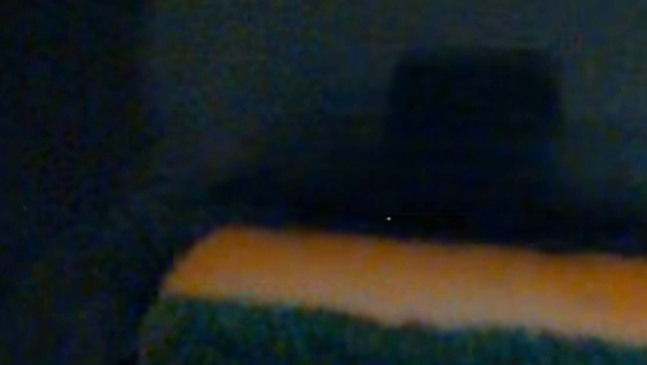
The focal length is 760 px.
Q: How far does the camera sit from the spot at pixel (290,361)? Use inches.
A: ~3.2 in
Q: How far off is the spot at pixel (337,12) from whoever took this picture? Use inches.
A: ~4.1 in
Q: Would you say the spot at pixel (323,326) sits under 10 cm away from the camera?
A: Yes
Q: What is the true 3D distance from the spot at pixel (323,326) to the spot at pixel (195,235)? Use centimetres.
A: ~3.5 cm
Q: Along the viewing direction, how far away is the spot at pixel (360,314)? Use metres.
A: ~0.078 m
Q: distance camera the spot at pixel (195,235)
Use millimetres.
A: ~109 mm
